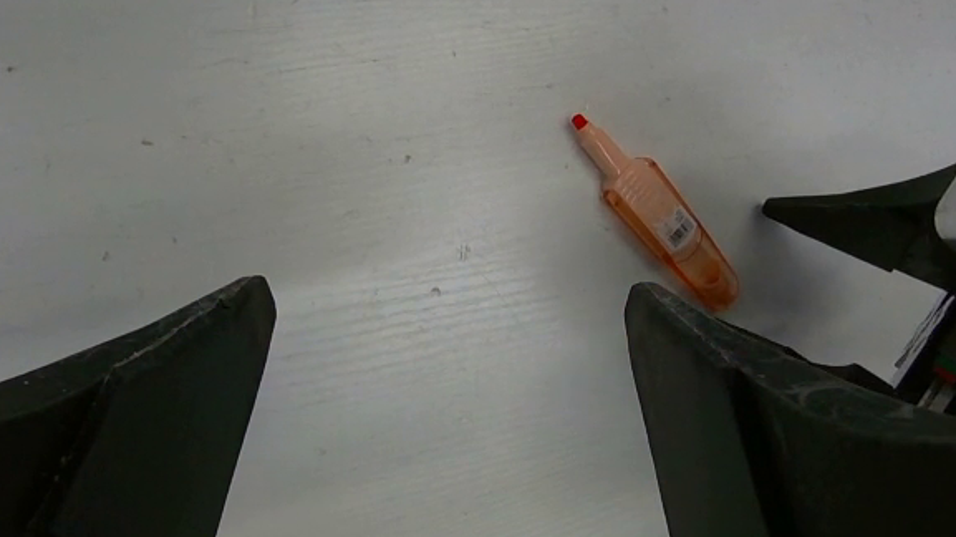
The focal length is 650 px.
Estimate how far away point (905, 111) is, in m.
0.334
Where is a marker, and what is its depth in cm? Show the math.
Location: (656, 211)
Endpoints: (628, 229), (675, 190)
Size in the image = sqrt((675 - 628)^2 + (229 - 190)^2) = 61 px
Physical size ≈ 2.7 cm
Depth = focal length * physical size / size in the image = 650 * 2.7 / 61 = 28.8 cm
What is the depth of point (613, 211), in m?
0.288
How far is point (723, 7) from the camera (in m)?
0.294
